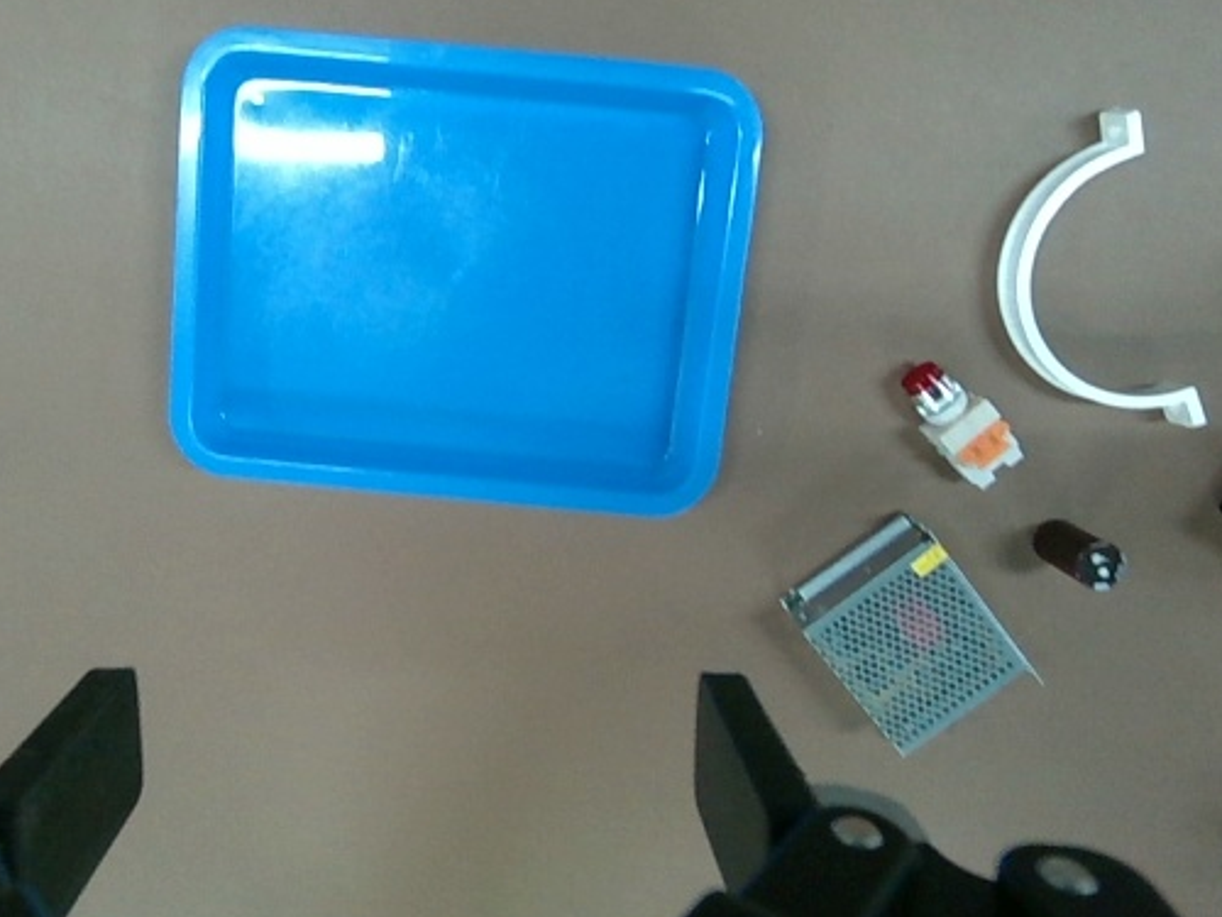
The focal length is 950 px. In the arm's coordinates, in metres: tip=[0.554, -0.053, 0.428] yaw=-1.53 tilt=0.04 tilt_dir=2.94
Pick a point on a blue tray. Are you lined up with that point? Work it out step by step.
Blue tray: pixel (460, 260)
Where the gripper would land: (468, 377)
Error right in the picture ≈ -0.004 m
Error up in the picture ≈ 0.073 m
Picture right, in the arm's axes = (cos(yaw), sin(yaw)) = (cos(-1.53), sin(-1.53)) = (0.041, -0.999)
Picture up, in the arm's axes = (-sin(yaw), cos(yaw)) = (0.999, 0.041)
Move = error right * picture right + error up * picture up = -0.004 * (0.041, -0.999) + 0.073 * (0.999, 0.041) = (0.073, 0.007) m
Goal = tip + move = (0.554, -0.053) + (0.073, 0.007) = (0.627, -0.046) m
Length of the move = sqrt(0.073^2 + 0.007^2) = 0.073 m
Lined up (within 0.02 m)? 0.073 >= 0.02, so no
